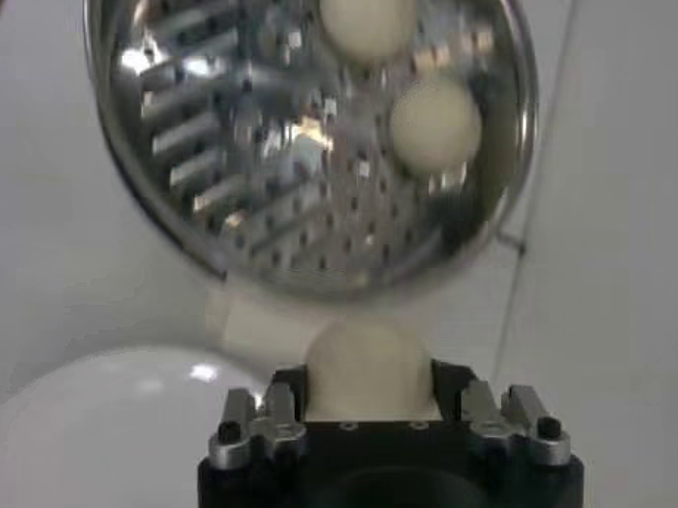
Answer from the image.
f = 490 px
Operator: How far does the surface at x=370, y=438 lie from the point of view of this shot?
Robot: Approximately 15.6 cm.
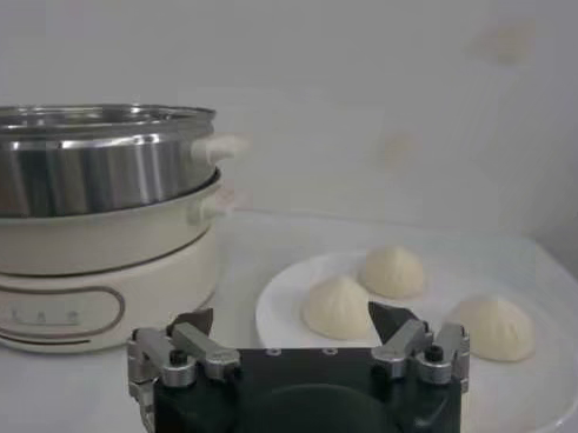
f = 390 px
Operator: How far does the surface at x=290, y=38 lie from the point of view of this shot?
Robot: Approximately 69.3 cm.
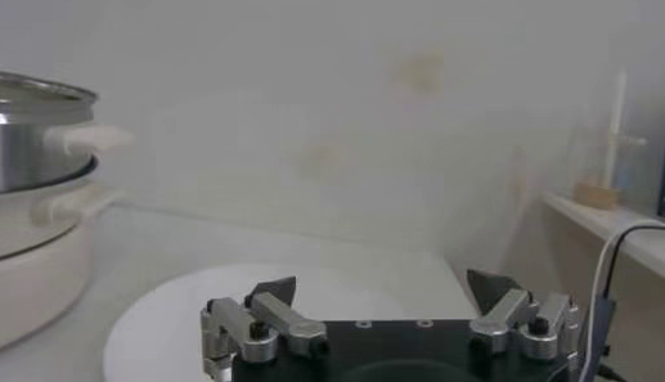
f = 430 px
Operator: How far does the surface at x=382, y=317 lie from the point of view of this shot?
Robot: Approximately 53.2 cm.
